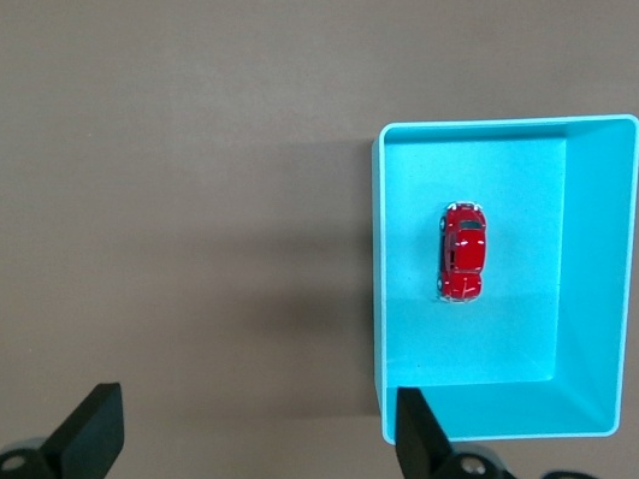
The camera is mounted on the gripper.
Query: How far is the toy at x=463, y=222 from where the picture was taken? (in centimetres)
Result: Estimated at 50.8 cm.
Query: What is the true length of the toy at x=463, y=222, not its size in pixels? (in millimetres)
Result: Best guess, 111 mm.
